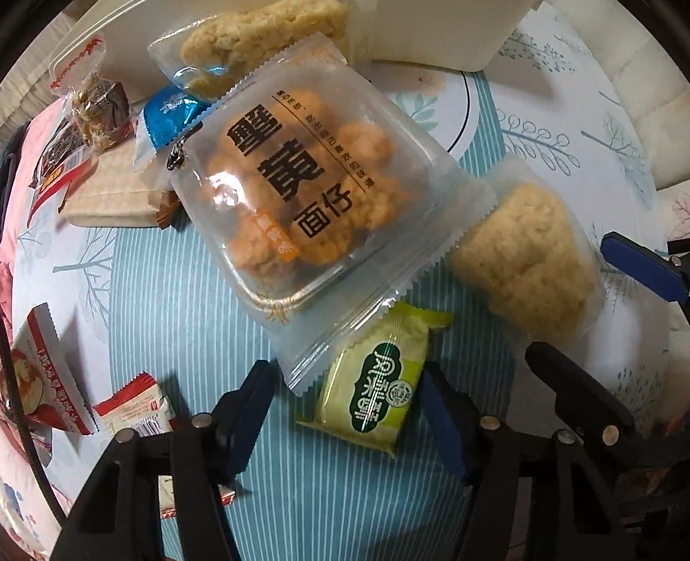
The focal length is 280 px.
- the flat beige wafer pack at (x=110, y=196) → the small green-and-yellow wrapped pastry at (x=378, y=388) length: 18 centimeters
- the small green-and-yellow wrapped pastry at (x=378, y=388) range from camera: 10 centimeters
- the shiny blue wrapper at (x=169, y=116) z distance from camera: 10 centimeters
